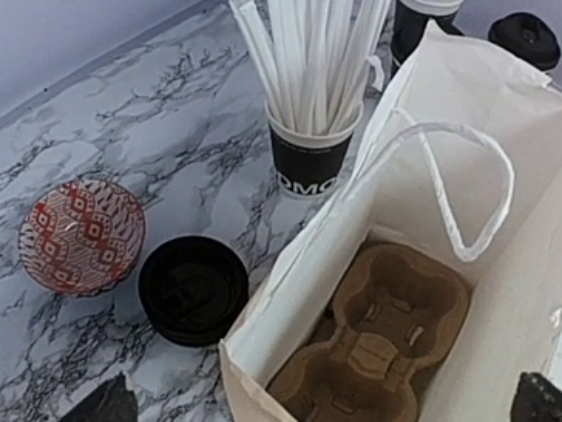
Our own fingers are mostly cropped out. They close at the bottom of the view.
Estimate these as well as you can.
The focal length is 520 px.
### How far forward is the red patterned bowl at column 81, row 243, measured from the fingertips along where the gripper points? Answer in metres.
0.308

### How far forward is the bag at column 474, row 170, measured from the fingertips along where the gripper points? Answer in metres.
0.255

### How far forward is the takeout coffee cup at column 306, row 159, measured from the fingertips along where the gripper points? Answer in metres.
0.355

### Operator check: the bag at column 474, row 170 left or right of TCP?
right

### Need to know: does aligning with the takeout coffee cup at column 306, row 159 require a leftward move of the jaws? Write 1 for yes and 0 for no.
1

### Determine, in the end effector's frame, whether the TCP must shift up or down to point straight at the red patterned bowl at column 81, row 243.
down

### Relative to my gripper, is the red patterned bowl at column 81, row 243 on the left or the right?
left

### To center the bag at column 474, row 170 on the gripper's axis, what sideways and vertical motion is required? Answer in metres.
right by 0.109, down by 0.083

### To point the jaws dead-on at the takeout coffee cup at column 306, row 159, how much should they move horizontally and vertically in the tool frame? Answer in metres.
left by 0.013, down by 0.125

